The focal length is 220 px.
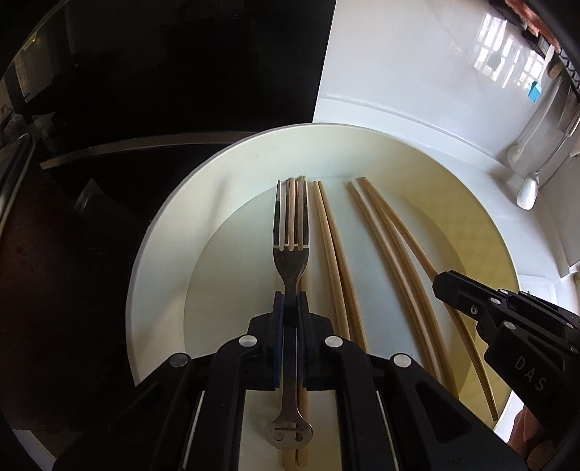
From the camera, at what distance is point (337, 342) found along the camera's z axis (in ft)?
0.251

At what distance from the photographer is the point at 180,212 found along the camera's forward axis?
126mm

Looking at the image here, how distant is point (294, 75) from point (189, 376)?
0.262 meters

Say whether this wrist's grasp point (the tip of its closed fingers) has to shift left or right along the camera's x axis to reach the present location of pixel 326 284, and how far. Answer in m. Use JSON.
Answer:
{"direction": "right", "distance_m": 0.026}

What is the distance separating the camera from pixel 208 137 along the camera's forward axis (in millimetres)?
256

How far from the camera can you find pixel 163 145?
0.832 ft

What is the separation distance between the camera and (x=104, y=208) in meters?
0.150

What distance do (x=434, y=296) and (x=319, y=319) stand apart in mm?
133

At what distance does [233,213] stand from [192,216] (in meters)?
0.046

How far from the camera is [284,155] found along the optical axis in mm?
175

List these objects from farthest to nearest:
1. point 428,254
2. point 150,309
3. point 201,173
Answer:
point 428,254 → point 201,173 → point 150,309

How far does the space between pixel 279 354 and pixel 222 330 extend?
7.7 cm

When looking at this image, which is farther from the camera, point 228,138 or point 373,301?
point 228,138

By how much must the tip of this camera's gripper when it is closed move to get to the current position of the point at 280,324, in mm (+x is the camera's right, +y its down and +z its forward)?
(-4, 1, -38)

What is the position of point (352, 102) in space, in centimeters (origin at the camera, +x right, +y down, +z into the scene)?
(9.5, -21.3, 28.2)

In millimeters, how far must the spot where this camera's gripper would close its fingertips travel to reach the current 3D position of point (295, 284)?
11

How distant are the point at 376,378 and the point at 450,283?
86 mm

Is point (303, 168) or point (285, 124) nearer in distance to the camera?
point (303, 168)

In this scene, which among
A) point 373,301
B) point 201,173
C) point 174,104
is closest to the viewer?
point 201,173

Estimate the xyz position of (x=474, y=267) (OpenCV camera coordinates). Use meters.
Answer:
(0.187, 0.025, 0.167)

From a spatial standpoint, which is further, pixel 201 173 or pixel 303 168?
pixel 303 168

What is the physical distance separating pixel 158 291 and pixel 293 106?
0.767 ft

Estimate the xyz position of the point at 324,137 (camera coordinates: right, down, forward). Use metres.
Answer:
(0.029, -0.090, 0.173)

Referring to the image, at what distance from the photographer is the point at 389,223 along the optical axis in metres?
0.188

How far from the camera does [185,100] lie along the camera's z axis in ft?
0.687

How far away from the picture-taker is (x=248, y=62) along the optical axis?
0.574 feet

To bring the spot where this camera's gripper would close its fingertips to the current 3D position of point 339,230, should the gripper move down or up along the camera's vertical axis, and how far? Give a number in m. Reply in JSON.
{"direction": "up", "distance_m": 0.045}
